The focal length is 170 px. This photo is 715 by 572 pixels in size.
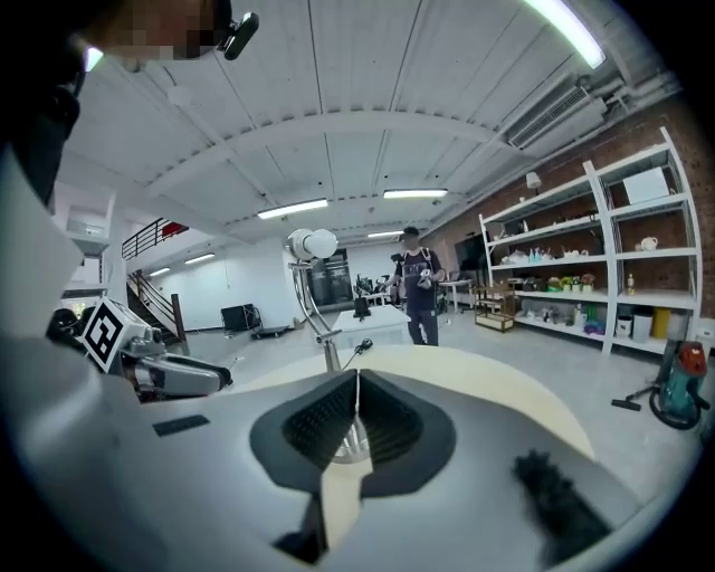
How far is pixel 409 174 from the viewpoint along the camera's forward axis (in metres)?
2.776

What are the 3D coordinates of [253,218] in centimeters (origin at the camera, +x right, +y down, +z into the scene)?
(-252.5, -164.8, 339.2)

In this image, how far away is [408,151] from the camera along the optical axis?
6.921 ft

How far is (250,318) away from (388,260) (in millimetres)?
4440

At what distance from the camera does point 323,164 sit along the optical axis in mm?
2208

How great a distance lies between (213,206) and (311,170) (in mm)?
2028

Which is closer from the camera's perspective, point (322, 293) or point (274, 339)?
point (274, 339)

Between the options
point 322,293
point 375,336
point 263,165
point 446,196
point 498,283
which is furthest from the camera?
point 322,293

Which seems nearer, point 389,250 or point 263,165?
point 263,165

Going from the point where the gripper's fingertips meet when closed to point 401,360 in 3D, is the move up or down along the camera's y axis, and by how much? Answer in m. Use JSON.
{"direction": "down", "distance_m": 0.248}

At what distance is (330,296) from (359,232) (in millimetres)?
2155

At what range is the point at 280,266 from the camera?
14.974 ft

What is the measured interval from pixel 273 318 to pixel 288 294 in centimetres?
87.3

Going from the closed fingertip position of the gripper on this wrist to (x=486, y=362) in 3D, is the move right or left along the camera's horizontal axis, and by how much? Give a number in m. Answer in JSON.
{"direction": "right", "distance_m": 0.457}

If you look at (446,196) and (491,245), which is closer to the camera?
(491,245)

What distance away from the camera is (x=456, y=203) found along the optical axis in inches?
158.37

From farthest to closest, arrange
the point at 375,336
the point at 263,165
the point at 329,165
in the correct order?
1. the point at 329,165
2. the point at 263,165
3. the point at 375,336

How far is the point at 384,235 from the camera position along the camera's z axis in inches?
202.14

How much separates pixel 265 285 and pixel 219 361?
2.467 meters

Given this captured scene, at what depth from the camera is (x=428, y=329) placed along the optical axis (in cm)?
170.4

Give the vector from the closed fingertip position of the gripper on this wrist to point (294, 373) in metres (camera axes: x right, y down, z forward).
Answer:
(-0.281, 0.318, 0.552)

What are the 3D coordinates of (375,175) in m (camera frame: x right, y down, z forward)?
(0.281, -2.058, 2.731)

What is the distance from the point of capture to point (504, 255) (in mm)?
2752

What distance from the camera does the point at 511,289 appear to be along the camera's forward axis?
2286 mm

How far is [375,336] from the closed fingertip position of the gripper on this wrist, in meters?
1.234

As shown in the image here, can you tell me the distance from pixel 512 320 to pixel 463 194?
3.290 meters

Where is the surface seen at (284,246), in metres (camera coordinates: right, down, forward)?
(-2.271, -1.256, 4.679)
